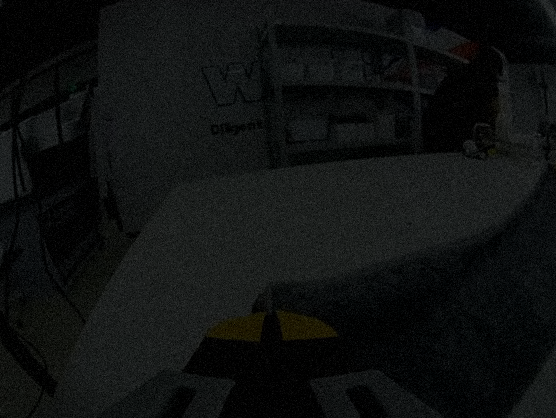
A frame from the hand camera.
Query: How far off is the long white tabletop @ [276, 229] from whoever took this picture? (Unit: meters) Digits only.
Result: 0.42
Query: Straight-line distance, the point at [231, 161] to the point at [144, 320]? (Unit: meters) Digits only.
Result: 2.32
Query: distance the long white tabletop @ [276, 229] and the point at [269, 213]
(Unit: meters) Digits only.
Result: 0.08
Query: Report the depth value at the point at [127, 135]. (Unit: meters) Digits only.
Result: 1.96
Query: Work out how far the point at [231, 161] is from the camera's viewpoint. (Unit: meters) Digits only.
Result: 2.44
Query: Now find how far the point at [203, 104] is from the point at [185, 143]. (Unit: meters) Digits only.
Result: 0.44
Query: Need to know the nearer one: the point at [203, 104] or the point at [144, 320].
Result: point at [144, 320]
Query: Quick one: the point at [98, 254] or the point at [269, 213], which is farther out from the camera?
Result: point at [98, 254]
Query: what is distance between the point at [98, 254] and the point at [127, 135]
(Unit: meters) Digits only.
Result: 1.22
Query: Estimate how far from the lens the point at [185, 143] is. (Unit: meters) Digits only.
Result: 2.24
